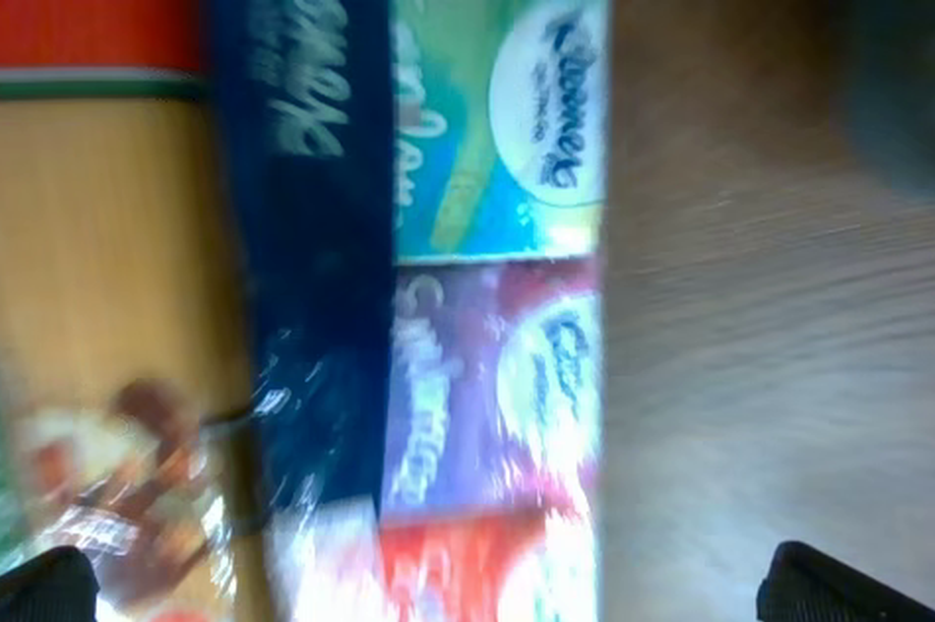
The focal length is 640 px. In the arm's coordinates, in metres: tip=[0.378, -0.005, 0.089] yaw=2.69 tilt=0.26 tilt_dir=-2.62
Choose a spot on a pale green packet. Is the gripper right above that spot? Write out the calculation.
Pale green packet: at (500, 60)
Spot straight below the gripper: (422, 468)
Gap right in the image ≈ 0.015 m
Gap up in the image ≈ 0.079 m
Image right, in the arm's axes = (cos(yaw), sin(yaw)) = (cos(2.69), sin(2.69)) = (-0.900, 0.436)
Image up, in the arm's axes = (-sin(yaw), cos(yaw)) = (-0.436, -0.900)
Move = gap right × image right + gap up × image up = 0.015 × (-0.900, 0.436) + 0.079 × (-0.436, -0.900) = (-0.048, -0.065) m
Target = tip + move = (0.378, -0.005) + (-0.048, -0.065) = (0.330, -0.070) m
Length of the move = √((-0.048)² + (-0.065)²) = 0.081 m
Lined up (within 0.02 m)? 0.081 ≥ 0.02, so no
